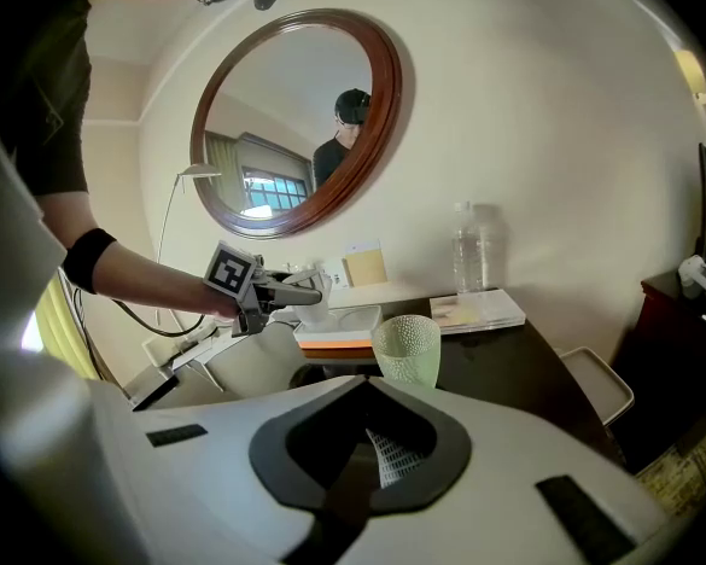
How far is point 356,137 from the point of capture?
365 mm

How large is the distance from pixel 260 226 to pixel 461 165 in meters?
0.569

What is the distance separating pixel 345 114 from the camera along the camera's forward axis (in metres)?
0.354

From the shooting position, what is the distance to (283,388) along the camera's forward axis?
0.284 meters

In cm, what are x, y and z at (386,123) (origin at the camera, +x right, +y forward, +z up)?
(6.9, 32.5, 35.6)

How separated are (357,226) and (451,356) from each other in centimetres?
36.2

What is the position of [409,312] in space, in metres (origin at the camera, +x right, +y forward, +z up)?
(0.135, 0.416, -0.071)

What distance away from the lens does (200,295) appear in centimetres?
23.7

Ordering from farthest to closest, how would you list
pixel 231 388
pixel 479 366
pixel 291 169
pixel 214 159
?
pixel 214 159 > pixel 291 169 > pixel 231 388 > pixel 479 366

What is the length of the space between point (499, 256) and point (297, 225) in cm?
53.3

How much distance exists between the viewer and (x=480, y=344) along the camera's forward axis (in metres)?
0.250

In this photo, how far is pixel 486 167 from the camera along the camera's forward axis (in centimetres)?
31.1

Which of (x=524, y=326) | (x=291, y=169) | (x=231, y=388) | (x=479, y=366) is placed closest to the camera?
(x=479, y=366)

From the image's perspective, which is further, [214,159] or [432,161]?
[214,159]

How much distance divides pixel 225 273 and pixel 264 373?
0.216 meters

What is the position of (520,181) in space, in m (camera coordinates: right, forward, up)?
(0.389, 0.293, 0.240)

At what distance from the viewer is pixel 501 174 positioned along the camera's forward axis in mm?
305

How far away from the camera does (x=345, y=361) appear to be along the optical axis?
0.317 m

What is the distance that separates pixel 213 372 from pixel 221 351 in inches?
3.68

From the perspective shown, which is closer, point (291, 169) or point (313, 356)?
point (313, 356)

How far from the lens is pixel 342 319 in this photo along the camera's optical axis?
0.388 m

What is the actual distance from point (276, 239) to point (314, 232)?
0.137 metres
